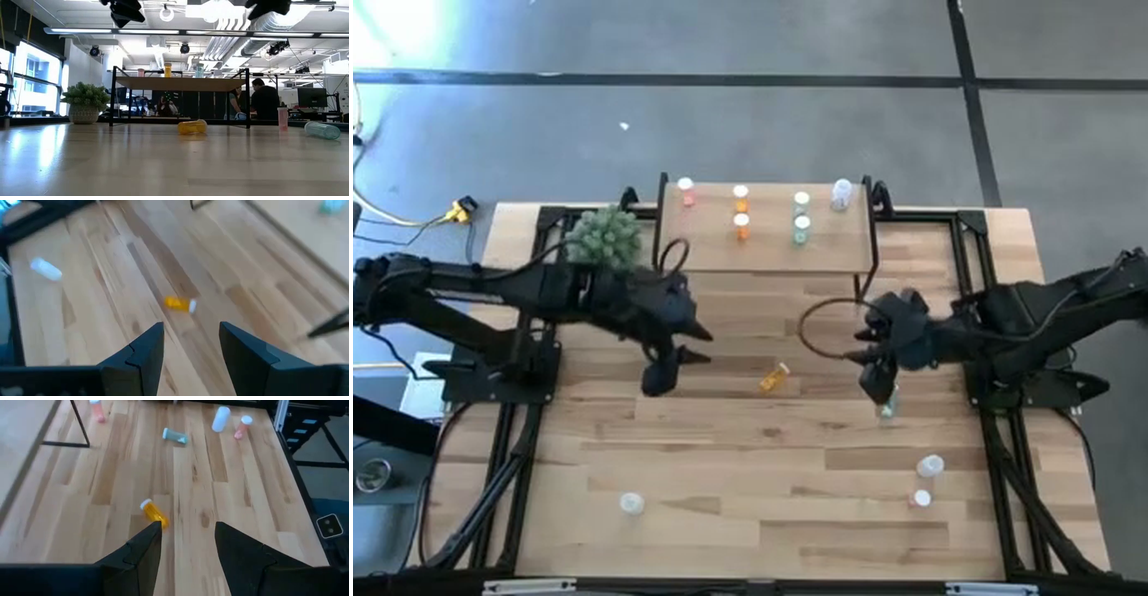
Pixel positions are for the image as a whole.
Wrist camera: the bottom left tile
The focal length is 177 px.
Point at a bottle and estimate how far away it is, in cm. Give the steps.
Location: (154, 513)
Edge pixels: (143, 501), (165, 528)
Size in pixels = sqrt((165 - 143)^2 + (528 - 501)^2) = 35 px
Actual size: about 6.8 cm
Distance from the camera = focal length * actual size / size in pixels = 177 * 6.8 / 35 = 34.4 cm
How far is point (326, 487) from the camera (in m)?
1.589
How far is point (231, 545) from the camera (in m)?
0.083
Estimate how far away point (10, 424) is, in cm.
24.0
